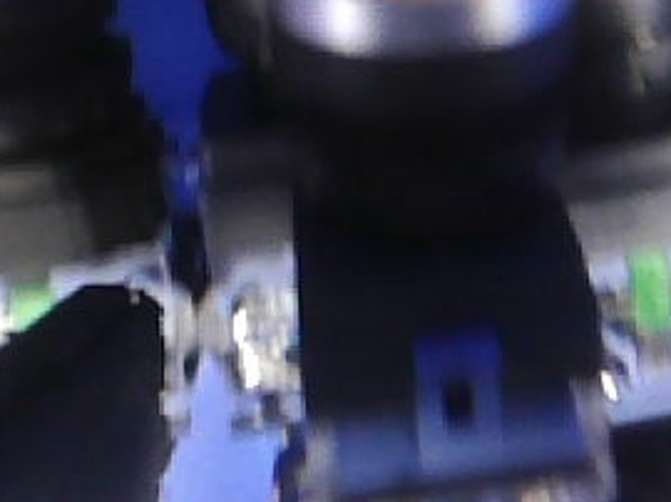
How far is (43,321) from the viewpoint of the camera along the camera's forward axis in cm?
10.7

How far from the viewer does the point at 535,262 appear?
12.1 cm

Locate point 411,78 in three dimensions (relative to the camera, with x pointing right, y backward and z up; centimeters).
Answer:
(0.7, -11.2, 1.6)

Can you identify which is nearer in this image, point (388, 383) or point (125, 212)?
point (388, 383)

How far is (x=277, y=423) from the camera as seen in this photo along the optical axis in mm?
155

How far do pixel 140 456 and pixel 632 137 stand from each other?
0.062 meters

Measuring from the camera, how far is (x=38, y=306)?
141 millimetres

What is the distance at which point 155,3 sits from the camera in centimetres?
15.7

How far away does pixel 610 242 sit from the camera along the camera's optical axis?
5.47 inches

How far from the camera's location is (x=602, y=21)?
13.2cm

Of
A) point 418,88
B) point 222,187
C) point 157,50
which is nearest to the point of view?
point 418,88

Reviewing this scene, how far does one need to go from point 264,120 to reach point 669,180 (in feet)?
0.153

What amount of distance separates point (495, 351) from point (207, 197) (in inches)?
1.54

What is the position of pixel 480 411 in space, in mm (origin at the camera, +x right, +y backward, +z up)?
(14, -119, -15)

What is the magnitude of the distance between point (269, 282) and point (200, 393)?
0.183 feet

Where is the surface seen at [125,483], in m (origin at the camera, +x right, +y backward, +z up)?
(-0.018, -0.113, -0.020)

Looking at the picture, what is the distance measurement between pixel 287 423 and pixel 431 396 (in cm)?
4.1

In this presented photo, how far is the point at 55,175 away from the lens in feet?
0.448

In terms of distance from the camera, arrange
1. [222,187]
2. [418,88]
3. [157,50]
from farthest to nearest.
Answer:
[157,50] > [222,187] > [418,88]

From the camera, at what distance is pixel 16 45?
13.3 centimetres

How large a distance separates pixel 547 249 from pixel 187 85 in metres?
0.059

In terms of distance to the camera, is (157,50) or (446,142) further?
(157,50)
